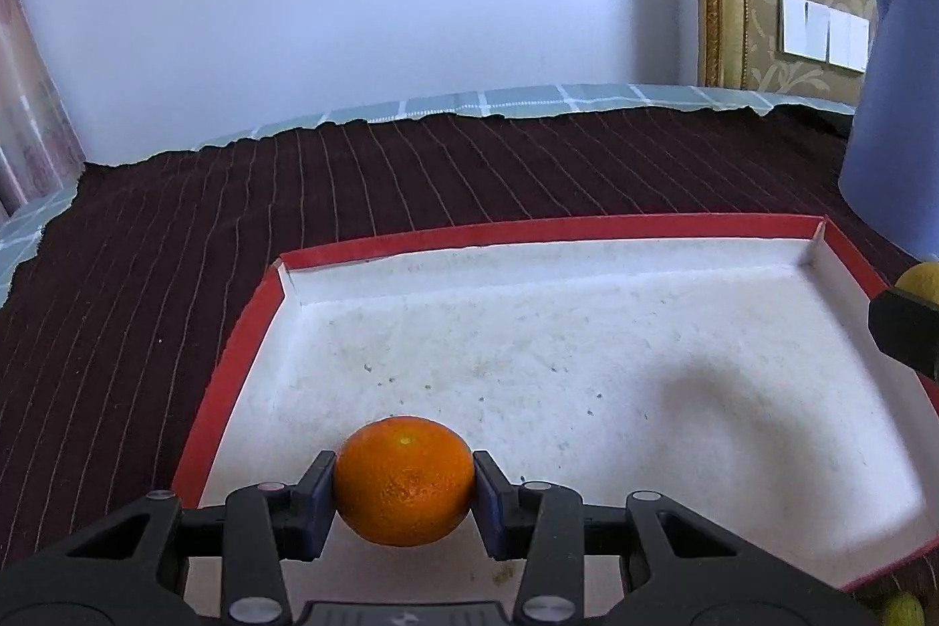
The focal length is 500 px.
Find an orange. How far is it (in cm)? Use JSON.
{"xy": [402, 472], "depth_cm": 12.7}
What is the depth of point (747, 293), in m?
0.220
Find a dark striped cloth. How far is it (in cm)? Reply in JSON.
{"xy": [72, 409], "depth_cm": 24.8}
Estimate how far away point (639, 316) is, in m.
0.223
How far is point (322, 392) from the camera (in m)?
0.225
